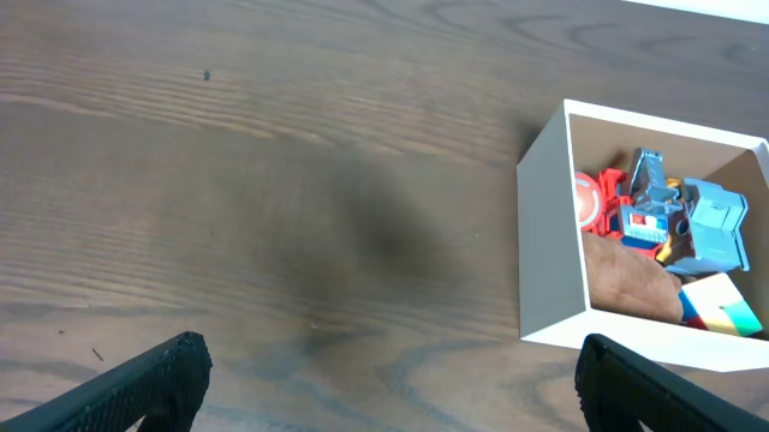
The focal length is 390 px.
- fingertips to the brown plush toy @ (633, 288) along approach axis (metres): 0.168
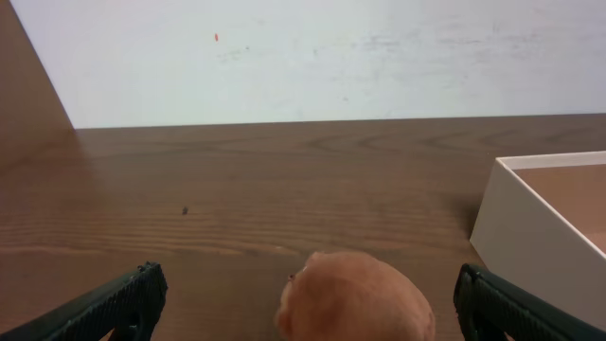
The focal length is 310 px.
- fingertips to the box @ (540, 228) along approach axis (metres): 0.115
